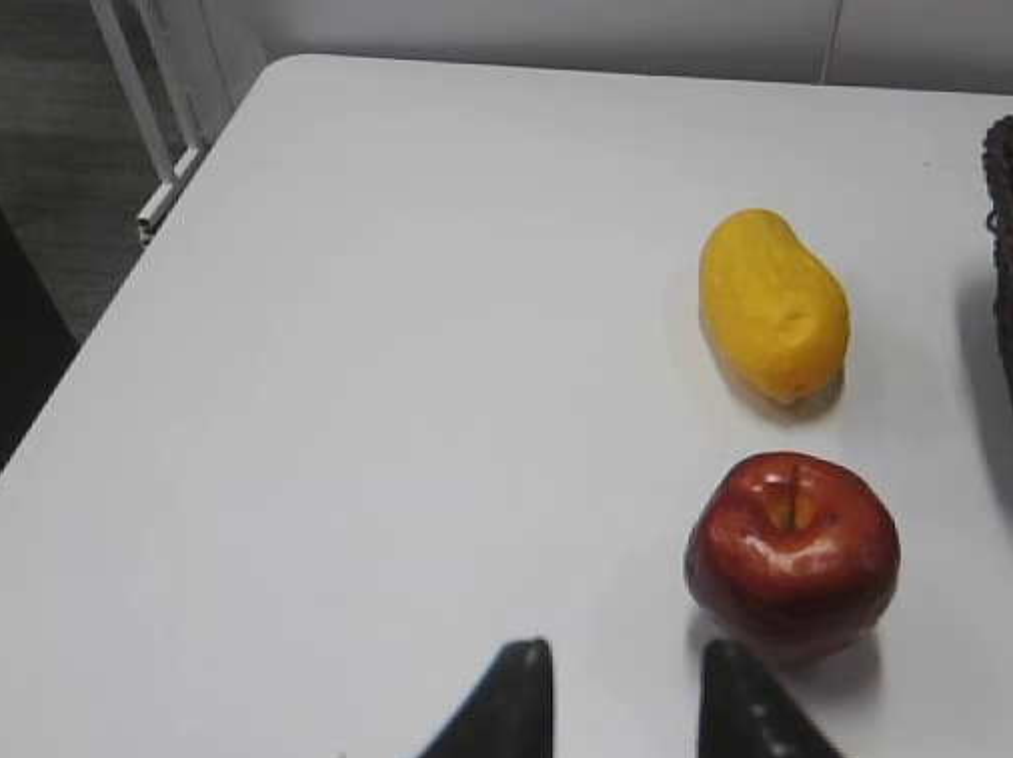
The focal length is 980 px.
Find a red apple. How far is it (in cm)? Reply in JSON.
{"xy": [793, 555], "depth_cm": 31.9}
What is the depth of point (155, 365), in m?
0.462
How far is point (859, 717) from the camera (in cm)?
35.1
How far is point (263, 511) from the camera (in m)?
0.408
